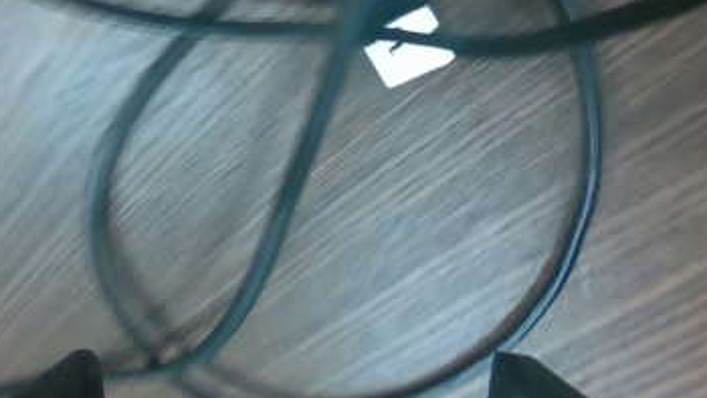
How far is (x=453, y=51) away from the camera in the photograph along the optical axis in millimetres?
119

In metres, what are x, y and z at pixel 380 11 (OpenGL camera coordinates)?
(0.005, 0.034, -0.116)

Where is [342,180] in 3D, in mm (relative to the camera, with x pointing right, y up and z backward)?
(-3, 4, -139)

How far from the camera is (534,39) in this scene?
11.5 cm

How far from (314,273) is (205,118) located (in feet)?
0.150

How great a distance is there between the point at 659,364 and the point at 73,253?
0.143 metres

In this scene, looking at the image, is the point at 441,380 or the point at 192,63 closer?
the point at 192,63

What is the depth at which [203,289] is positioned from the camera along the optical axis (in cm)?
16.5

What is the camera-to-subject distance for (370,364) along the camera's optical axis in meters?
0.171

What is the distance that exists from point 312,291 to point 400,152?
4.6 centimetres

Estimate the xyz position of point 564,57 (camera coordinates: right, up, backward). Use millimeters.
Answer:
(37, 25, -117)

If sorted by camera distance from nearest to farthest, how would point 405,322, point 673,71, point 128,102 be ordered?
1. point 673,71
2. point 128,102
3. point 405,322

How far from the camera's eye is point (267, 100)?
0.428ft

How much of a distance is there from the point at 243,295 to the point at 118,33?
0.234ft

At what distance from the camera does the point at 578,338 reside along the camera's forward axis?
0.155 m

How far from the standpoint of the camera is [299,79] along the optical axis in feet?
0.415

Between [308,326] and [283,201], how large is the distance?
0.125 feet

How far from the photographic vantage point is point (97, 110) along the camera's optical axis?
13.8 centimetres

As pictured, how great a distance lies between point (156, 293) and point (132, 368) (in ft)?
0.111

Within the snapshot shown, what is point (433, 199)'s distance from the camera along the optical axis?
0.455 feet

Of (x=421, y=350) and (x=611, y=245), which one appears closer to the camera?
(x=611, y=245)

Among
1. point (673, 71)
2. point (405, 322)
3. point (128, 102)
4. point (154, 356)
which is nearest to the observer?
point (673, 71)

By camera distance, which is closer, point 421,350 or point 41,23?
point 41,23
